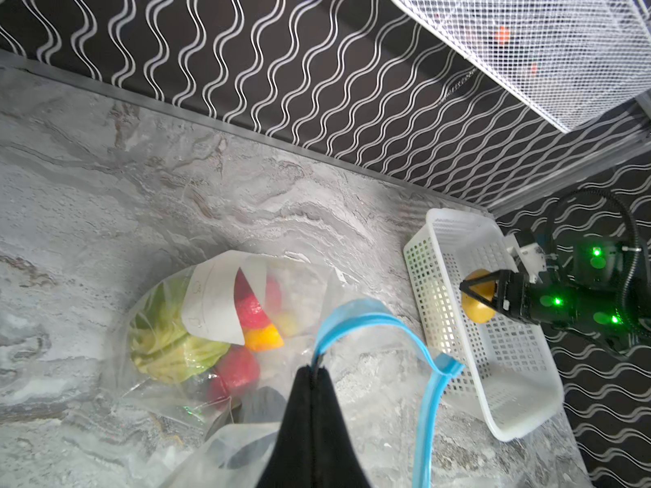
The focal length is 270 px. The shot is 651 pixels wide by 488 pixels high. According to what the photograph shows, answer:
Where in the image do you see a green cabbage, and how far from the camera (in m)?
[168, 338], 0.251 m

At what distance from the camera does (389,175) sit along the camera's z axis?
2.311 feet

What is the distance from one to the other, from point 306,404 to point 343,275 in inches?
16.03

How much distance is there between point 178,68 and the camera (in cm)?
38.8

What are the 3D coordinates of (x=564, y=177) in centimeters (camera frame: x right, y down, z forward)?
(67.8, -17.7, 79.2)

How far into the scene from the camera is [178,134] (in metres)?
0.402

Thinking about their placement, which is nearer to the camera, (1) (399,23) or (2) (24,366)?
(2) (24,366)

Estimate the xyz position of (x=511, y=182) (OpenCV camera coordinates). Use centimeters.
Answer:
(54.9, -17.3, 82.0)

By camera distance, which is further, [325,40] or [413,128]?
[413,128]

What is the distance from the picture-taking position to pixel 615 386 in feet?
2.248

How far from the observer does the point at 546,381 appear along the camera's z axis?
0.557 metres

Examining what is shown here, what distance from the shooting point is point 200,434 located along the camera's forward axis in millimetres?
306

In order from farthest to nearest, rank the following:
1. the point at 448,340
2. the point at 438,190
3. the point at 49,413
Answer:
1. the point at 438,190
2. the point at 448,340
3. the point at 49,413

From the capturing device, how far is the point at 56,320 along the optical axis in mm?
269

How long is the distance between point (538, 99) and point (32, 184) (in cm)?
61.9

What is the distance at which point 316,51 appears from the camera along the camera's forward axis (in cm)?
40.0

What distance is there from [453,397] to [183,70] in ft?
2.163

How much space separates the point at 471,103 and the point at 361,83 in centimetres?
23.5
